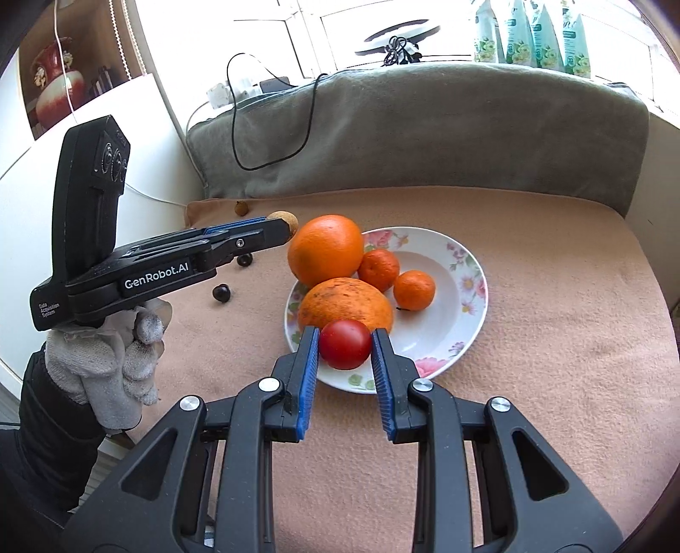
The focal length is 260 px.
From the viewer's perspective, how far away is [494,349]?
177mm

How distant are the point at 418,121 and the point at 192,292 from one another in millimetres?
394

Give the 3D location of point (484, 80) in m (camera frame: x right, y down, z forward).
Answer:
(0.165, -0.218, 0.212)

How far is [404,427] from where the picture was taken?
65 mm

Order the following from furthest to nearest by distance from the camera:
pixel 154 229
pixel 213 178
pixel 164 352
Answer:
pixel 213 178 → pixel 154 229 → pixel 164 352

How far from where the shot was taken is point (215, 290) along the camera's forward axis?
31.0 centimetres

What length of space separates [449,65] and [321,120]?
0.628 feet

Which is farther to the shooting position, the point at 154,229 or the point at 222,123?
the point at 154,229

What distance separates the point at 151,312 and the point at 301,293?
143 mm

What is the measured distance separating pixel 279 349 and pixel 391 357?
16.6 centimetres

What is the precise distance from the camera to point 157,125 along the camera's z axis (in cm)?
39.6

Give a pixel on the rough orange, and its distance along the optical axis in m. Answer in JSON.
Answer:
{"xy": [344, 304], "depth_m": 0.172}

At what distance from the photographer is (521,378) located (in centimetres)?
15.1

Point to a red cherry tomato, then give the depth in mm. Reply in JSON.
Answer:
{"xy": [345, 343], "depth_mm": 112}

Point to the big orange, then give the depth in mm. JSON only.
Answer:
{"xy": [324, 249], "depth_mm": 215}

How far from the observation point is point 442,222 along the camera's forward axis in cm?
30.6

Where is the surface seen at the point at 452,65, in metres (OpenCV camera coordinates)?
(0.132, -0.242, 0.221)

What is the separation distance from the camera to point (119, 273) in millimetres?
84

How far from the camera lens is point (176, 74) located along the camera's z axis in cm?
38.1
